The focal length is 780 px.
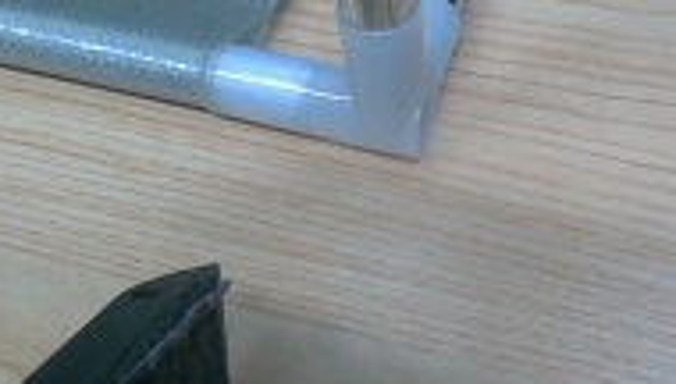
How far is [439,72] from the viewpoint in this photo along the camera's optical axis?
123 mm

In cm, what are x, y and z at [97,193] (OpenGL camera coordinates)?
(-3.7, -0.1, -12.6)

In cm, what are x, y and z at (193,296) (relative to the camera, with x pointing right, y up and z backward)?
(-1.4, -1.1, -8.0)

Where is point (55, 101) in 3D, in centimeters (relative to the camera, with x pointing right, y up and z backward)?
(-4.7, 1.5, -13.8)

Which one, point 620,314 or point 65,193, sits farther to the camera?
point 65,193

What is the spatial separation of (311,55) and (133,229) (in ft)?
0.137

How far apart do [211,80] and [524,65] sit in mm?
52

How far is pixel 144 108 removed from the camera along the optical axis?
135mm

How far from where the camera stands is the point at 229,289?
113mm

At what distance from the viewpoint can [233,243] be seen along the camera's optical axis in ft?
0.387

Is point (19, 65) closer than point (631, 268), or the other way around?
point (631, 268)

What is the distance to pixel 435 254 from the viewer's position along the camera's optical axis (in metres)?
0.113

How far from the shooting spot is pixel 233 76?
0.413ft

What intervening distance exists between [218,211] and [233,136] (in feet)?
0.048

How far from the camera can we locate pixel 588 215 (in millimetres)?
114

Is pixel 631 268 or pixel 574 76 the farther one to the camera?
pixel 574 76

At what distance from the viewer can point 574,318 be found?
0.343 ft

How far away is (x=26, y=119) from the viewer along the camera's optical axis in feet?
0.449

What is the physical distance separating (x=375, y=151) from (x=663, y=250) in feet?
0.154

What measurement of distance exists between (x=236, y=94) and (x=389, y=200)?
0.096ft

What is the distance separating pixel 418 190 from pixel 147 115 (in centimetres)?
4.7
